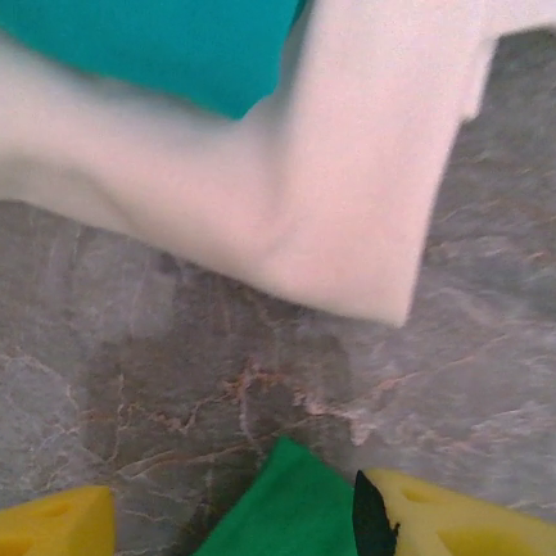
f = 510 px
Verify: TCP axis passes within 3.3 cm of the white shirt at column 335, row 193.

No

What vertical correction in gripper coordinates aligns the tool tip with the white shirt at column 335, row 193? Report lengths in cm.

Up 4.9 cm.

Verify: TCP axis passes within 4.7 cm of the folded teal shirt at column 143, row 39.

No

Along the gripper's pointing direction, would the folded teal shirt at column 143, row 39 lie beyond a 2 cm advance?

Yes

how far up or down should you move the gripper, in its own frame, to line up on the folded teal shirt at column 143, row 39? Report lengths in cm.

Up 7.6 cm.

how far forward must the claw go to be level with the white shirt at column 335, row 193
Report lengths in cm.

Approximately 3.3 cm.

